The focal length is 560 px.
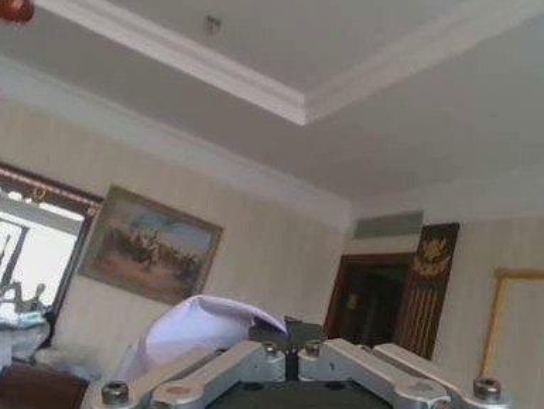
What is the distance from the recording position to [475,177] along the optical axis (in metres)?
3.153

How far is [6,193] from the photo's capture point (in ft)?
10.739

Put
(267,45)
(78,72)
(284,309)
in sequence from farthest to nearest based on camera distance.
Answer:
(284,309)
(78,72)
(267,45)

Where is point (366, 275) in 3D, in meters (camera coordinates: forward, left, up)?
(4.062, -0.682, -0.511)

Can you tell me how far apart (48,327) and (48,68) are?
154.6 centimetres

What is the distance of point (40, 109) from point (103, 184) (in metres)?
0.611

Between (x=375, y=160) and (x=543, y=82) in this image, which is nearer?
(x=543, y=82)

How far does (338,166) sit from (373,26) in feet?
4.804

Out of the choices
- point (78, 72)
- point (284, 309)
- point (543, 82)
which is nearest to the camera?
point (543, 82)

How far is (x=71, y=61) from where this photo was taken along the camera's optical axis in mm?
3115

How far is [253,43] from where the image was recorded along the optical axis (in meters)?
2.619

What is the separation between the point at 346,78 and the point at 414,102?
37.3cm

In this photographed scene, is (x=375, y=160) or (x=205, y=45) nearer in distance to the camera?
(x=205, y=45)

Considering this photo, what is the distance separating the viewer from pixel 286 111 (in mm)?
3048

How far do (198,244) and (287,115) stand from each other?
1.215 metres

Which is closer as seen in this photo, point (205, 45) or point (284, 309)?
point (205, 45)

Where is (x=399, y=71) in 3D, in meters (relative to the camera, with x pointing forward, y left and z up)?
(2.303, -0.520, 0.546)

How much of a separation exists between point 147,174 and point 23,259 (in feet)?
3.108

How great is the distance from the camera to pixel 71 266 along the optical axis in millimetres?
3396

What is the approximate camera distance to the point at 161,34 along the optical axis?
2.744m

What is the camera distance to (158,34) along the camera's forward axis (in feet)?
8.993

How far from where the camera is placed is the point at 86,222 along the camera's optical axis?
3462 mm

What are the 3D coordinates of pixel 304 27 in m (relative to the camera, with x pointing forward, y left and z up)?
(2.375, -0.137, 0.752)
